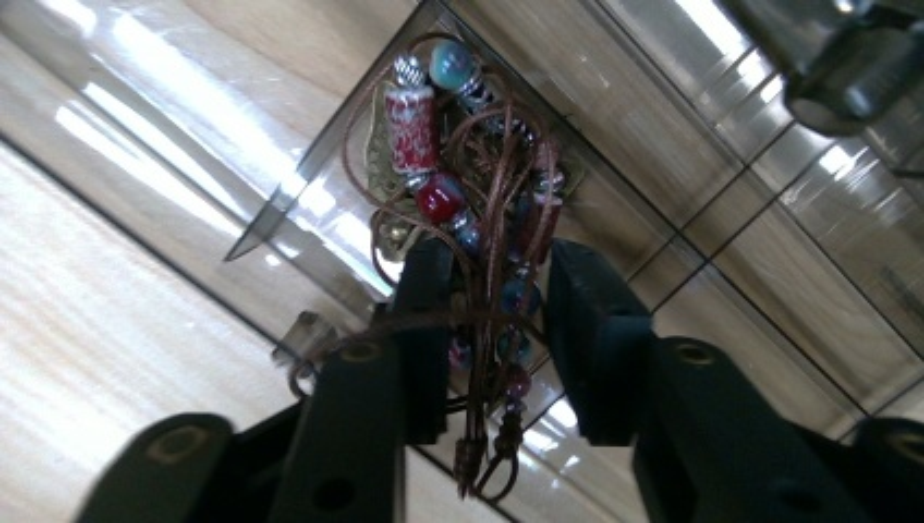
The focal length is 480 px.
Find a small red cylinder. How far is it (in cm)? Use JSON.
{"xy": [408, 101], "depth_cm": 8.5}
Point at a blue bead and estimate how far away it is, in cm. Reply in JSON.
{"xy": [450, 59], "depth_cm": 8.9}
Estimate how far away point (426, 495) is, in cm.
13.2
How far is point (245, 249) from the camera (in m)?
0.114
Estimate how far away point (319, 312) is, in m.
0.118
